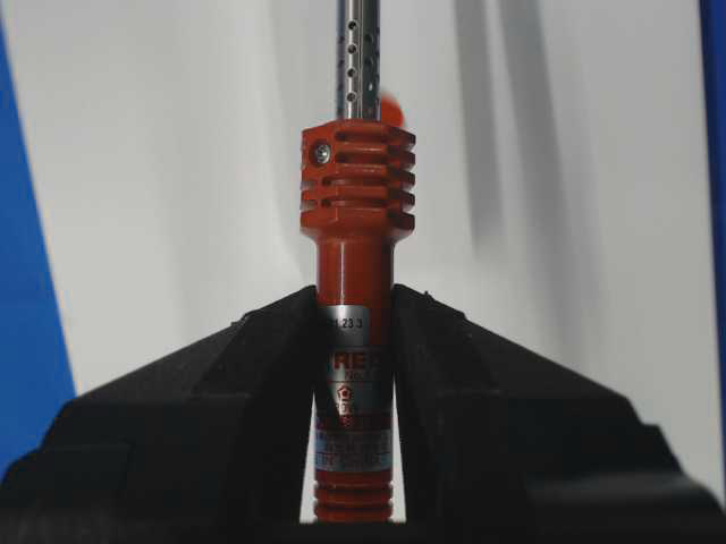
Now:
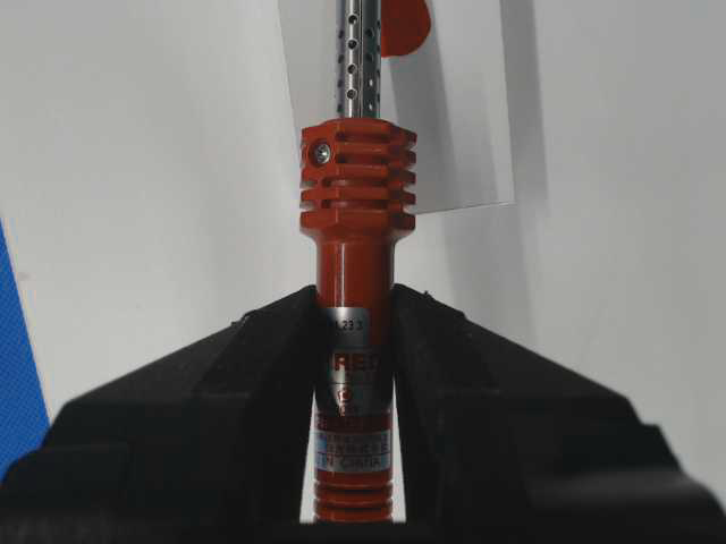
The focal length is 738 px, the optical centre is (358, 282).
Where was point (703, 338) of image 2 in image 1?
[644, 376]
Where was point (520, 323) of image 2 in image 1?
hidden
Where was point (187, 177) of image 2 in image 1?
[207, 239]
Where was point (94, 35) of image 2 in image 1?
[133, 124]
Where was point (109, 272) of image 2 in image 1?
[141, 317]
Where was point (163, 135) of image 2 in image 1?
[188, 205]
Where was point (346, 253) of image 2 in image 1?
moved
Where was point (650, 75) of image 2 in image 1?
[593, 155]
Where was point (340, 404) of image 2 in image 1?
moved
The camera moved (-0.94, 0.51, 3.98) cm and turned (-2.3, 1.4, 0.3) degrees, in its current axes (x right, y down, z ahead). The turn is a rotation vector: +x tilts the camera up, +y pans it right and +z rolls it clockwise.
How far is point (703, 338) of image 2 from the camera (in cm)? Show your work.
Match in image 1: (644, 376)
Lens distortion: small
Without the rotation = (644, 376) rotated by (2.3, -1.4, -0.3) degrees = (623, 344)
Parallax in x = 623 - 703 = -80 px
Pixels from centre = 623 - 358 = 265 px
Depth = (focal length · move right - pixels from centre · move ahead) / parallax = (738 · (-0.94) - 265 · 3.98) / (-80) = (-693.72 - 1054.7) / (-80) = -1748.42 / (-80) = 21.9 cm
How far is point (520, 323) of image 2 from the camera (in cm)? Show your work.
Match in image 1: hidden, so can't triangulate
Depth by eye ≈ 21.3 cm
